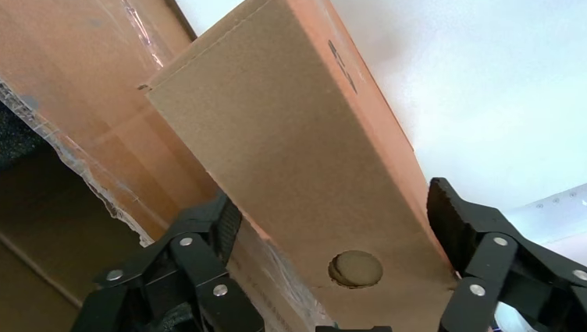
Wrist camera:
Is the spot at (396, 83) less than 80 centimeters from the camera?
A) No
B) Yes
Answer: B
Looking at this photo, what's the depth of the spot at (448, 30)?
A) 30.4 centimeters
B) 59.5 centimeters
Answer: A
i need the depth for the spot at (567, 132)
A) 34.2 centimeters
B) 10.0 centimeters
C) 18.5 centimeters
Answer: A
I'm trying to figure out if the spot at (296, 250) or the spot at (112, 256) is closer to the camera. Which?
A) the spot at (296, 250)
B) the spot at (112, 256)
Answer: A
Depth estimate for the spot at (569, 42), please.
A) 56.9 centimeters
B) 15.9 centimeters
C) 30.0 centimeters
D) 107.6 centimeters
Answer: C
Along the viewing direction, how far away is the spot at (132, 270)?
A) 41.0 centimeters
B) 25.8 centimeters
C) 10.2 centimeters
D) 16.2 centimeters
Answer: C
